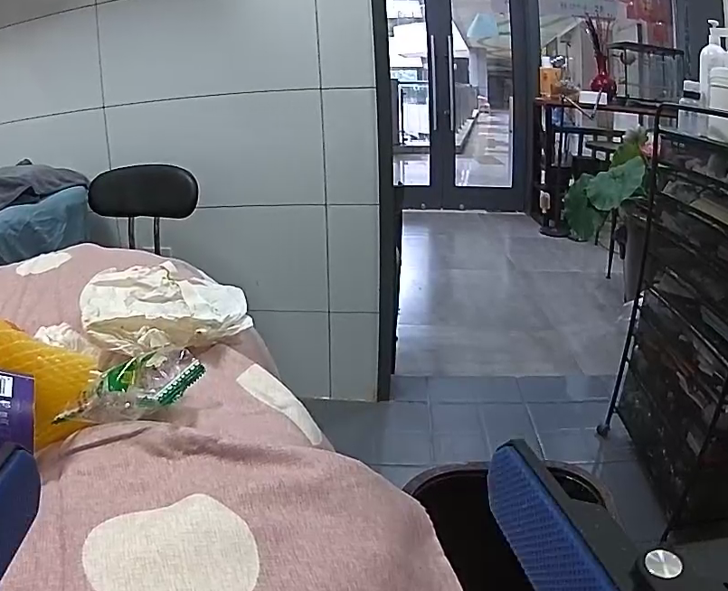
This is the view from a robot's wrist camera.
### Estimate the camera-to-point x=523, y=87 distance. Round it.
423 cm.

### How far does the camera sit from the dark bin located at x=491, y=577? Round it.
58 cm.

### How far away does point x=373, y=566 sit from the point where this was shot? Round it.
23 cm.

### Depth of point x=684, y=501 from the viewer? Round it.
100 cm.

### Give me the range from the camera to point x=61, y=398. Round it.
28 cm.

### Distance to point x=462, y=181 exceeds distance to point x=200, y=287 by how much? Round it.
415 cm.

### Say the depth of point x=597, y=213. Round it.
209 cm.

